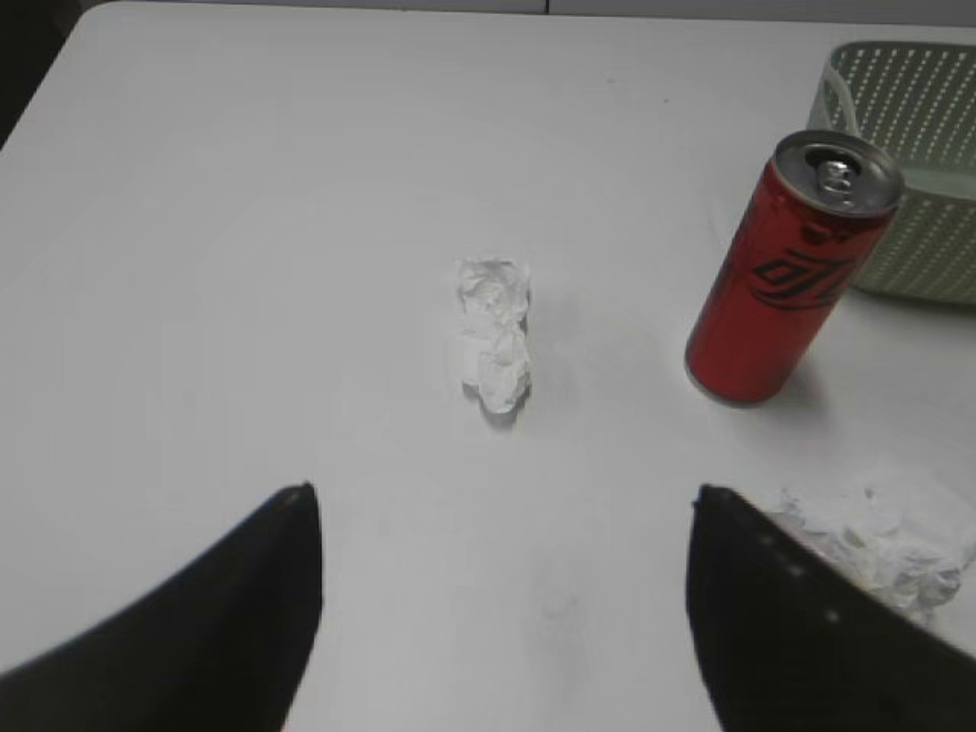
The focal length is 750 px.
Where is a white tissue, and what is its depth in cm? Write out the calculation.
Pixel: (493, 285)
Edge pixels: (461, 335), (524, 335)
Size in pixels = 524 - 461 = 63 px
True size ≈ 3.4 cm
Depth = focal length * true size / size in pixels = 750 * 3.4 / 63 = 40.5 cm
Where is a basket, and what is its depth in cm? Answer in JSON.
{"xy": [903, 98], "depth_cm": 49.7}
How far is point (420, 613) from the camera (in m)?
0.33
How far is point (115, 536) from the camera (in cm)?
34.2
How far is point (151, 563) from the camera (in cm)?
33.5
